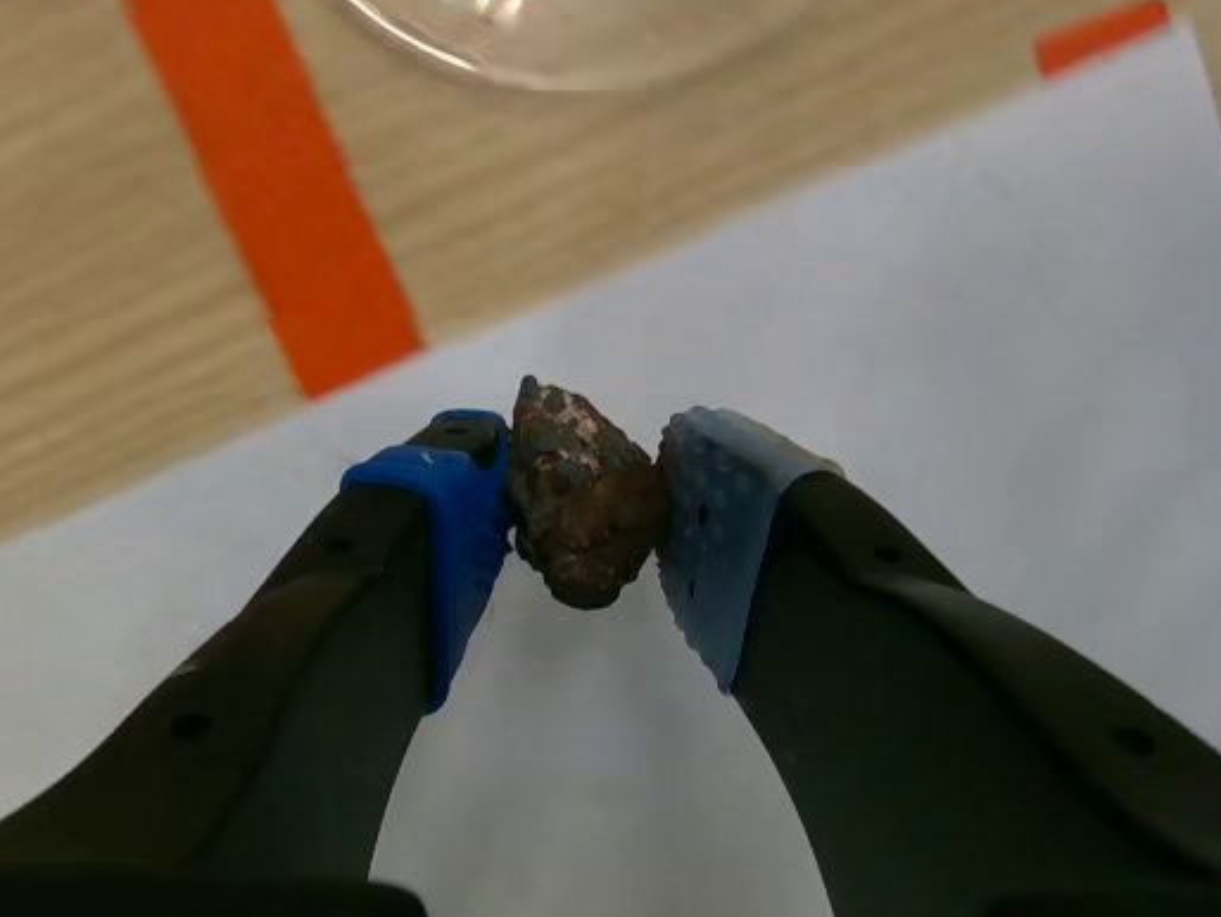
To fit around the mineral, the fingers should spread 2.7 cm.
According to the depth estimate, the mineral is 13.6 cm from the camera.
